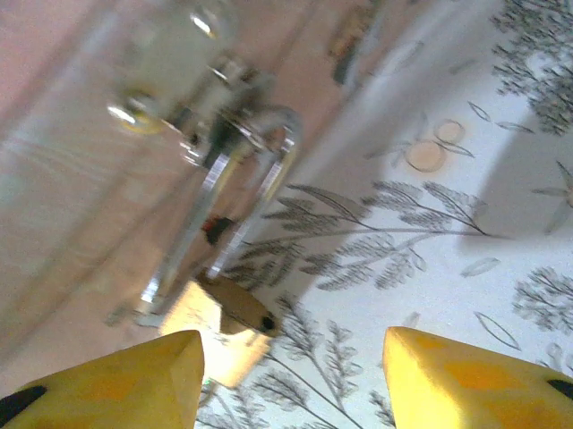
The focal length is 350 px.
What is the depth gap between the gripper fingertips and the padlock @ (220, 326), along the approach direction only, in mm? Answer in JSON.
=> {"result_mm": 10}
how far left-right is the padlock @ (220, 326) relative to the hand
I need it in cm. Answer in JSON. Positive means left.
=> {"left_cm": 2.1}
